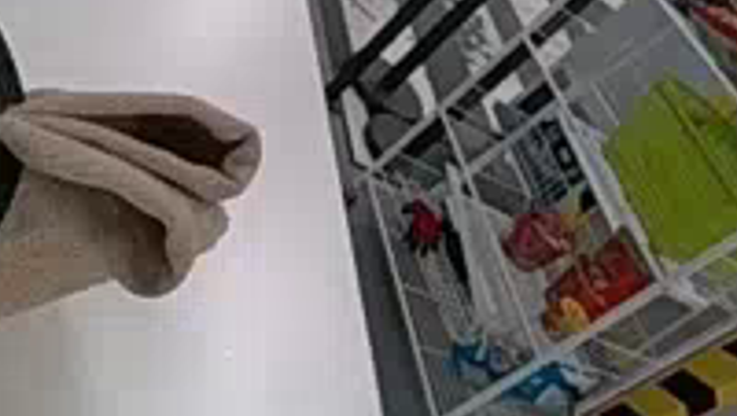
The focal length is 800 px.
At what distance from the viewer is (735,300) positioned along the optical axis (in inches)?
59.26

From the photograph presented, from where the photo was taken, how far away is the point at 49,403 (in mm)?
354

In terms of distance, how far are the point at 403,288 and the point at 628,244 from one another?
55.6 cm

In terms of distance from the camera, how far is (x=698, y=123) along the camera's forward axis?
4.980 feet

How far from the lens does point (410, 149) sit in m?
2.455

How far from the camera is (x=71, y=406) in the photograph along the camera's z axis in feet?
1.185

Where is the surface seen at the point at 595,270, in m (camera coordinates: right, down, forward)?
(0.440, 0.118, 1.642)

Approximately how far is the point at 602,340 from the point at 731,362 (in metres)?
0.656

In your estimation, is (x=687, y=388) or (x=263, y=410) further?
(x=687, y=388)

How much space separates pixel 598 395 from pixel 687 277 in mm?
379

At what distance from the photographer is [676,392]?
2.113 metres

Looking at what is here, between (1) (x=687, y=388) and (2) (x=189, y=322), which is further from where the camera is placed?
(1) (x=687, y=388)

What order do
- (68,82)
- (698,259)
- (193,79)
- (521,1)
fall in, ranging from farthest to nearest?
(521,1) > (698,259) > (193,79) > (68,82)

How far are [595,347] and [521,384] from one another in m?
0.158

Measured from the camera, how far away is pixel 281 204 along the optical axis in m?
0.550

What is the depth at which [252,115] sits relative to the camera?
0.593m

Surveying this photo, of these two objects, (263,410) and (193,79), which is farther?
(193,79)

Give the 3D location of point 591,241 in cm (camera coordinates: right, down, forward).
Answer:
(47.5, 6.6, 179.5)

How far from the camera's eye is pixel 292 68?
67.4cm

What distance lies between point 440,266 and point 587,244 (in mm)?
403

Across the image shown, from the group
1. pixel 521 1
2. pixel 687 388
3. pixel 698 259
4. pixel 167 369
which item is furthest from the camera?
pixel 521 1

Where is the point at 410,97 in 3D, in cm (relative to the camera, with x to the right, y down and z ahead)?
(14.0, -38.2, 274.4)

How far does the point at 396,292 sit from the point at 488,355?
330mm
